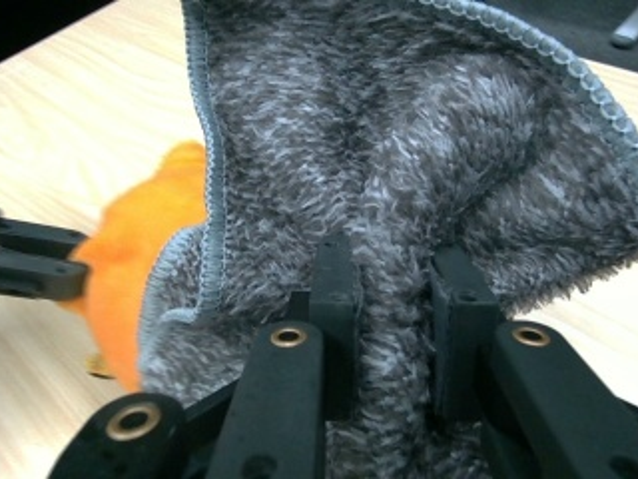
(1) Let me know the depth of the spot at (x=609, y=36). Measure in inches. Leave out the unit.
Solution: 55.7
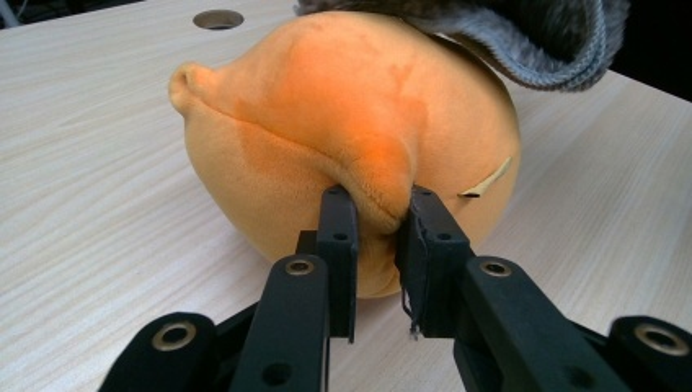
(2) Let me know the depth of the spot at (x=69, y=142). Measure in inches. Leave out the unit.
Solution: 8.9
